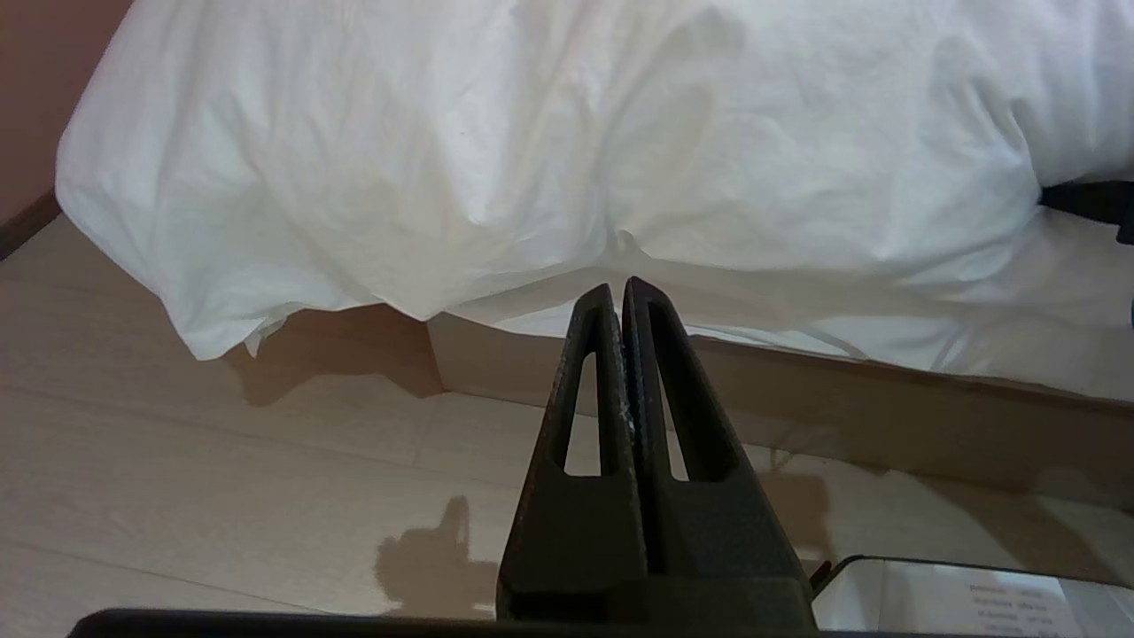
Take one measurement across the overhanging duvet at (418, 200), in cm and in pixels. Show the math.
True span ~ 74.1 cm
Opposite edges: (60, 200), (1037, 200)
Apparent span = 1037 - 60 = 977 px
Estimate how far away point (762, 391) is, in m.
0.714
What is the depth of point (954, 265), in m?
0.384
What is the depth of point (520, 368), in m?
0.783
